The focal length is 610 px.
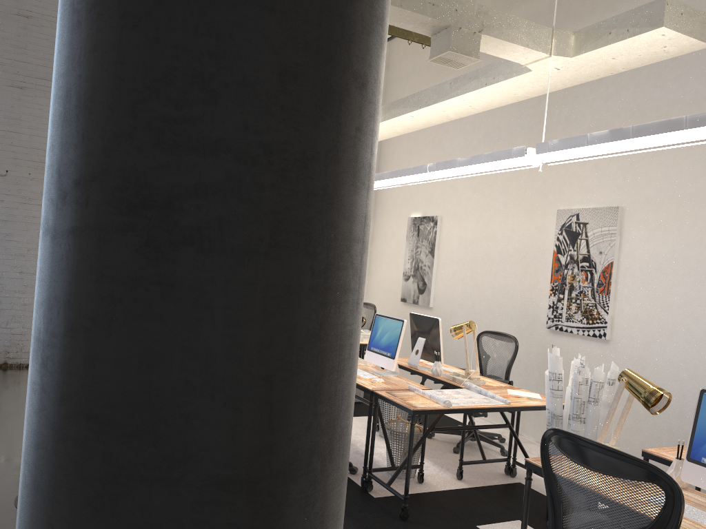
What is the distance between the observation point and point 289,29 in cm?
81

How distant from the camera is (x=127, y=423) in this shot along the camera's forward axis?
79cm

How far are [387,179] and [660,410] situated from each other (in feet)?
12.0

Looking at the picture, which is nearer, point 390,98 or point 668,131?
point 668,131

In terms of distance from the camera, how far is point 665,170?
5.06m

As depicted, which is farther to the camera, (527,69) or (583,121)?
(583,121)

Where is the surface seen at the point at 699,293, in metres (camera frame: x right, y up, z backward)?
(2.68, -0.15, -4.72)

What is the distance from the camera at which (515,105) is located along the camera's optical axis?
6.78 metres

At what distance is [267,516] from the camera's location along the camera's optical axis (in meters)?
0.84

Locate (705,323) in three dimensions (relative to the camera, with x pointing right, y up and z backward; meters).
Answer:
(2.69, -0.38, -4.66)

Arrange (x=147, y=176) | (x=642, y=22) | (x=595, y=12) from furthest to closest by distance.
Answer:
1. (x=595, y=12)
2. (x=642, y=22)
3. (x=147, y=176)

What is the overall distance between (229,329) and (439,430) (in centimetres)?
372

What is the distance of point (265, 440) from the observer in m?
0.83

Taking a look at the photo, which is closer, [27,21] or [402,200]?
[27,21]

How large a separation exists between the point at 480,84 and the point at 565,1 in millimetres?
2154

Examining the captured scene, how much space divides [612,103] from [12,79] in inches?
262

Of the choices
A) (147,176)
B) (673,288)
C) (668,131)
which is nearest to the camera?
(147,176)

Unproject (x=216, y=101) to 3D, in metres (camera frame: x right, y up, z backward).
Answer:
(-0.18, 0.22, -0.78)

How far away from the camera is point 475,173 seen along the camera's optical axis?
15.6 ft

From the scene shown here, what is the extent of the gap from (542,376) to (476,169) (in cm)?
249

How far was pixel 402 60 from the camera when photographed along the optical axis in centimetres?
907

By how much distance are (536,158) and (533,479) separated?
2.58 m

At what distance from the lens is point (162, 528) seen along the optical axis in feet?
2.59
